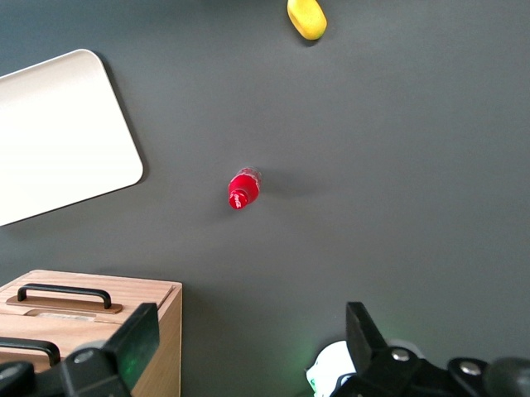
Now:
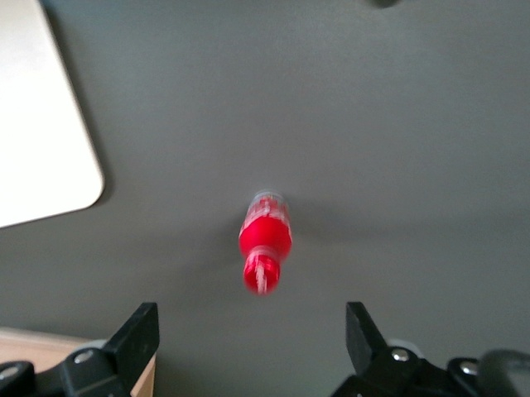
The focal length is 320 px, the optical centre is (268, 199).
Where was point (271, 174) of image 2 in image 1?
[248, 154]
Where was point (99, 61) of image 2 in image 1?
[137, 92]
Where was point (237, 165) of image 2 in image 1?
[226, 150]
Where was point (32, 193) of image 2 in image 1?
[99, 177]
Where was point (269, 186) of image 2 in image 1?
[248, 163]
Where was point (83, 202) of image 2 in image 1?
[129, 181]
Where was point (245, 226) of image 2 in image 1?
[231, 181]
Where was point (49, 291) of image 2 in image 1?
[111, 242]
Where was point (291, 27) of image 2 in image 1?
[253, 63]
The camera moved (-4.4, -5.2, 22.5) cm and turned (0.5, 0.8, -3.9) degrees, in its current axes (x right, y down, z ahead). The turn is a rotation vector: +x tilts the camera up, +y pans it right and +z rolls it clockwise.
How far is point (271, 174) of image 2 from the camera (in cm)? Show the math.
In image 1: (248, 154)
Lens distortion: small
With the camera's turn undone = (248, 154) rotated by (-0.5, -0.8, 3.9) degrees = (247, 155)
Disparity in x = 247 - 271 = -24 px
Pixels from centre = 247 - 268 = -21 px
Depth = (focal length * move right - pixels from centre * move ahead) / disparity = (320 * (-4.4) - (-21) * 22.5) / (-24) = (-1408 - (-472.5)) / (-24) = -935.5 / (-24) = 39.0 cm
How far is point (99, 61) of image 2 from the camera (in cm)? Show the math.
In image 1: (137, 92)
Lens distortion: small
With the camera's turn undone = (137, 92) rotated by (-0.5, -0.8, 3.9) degrees = (140, 86)
Disparity in x = 140 - 99 = 41 px
Pixels from centre = 140 - 268 = -128 px
Depth = (focal length * move right - pixels from centre * move ahead) / disparity = (320 * (-4.4) - (-128) * 22.5) / 41 = (-1408 - (-2880)) / 41 = 1472 / 41 = 35.9 cm
